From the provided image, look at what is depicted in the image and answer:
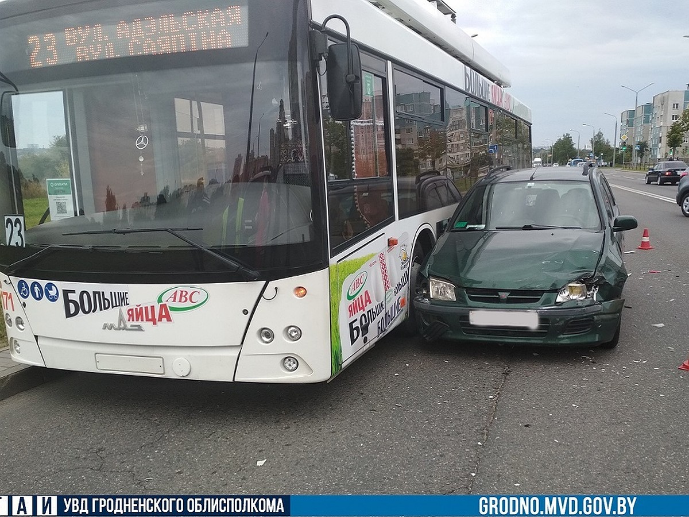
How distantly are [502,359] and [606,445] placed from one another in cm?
184

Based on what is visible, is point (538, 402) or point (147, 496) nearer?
point (147, 496)

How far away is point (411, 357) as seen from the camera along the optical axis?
230 inches

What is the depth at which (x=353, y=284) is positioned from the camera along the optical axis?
4.65 meters

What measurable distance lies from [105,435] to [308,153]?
232 cm

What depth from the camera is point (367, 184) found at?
5.06 metres

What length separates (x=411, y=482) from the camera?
3.50 meters

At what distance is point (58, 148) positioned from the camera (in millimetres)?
4301

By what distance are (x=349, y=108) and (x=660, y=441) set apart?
111 inches

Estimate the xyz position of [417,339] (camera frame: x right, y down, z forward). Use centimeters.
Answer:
(73, 81, 646)

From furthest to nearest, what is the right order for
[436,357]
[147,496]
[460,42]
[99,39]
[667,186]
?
1. [667,186]
2. [460,42]
3. [436,357]
4. [99,39]
5. [147,496]

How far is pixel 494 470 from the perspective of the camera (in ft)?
11.8

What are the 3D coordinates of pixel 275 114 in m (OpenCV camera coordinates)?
(-0.42, -0.89, 3.98)

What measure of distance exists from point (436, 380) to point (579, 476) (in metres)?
1.77

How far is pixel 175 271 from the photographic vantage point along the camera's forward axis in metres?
4.05

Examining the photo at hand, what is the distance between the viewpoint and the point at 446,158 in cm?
756

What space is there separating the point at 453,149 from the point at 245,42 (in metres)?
4.38

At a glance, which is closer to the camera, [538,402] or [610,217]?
[538,402]

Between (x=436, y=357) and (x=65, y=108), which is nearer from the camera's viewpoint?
(x=65, y=108)

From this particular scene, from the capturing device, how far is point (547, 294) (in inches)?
209

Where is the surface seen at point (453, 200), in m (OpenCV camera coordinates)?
(1.33, -0.70, 7.84)

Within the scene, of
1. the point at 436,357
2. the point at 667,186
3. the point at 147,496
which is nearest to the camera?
the point at 147,496

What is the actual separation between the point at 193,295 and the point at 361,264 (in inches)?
52.4
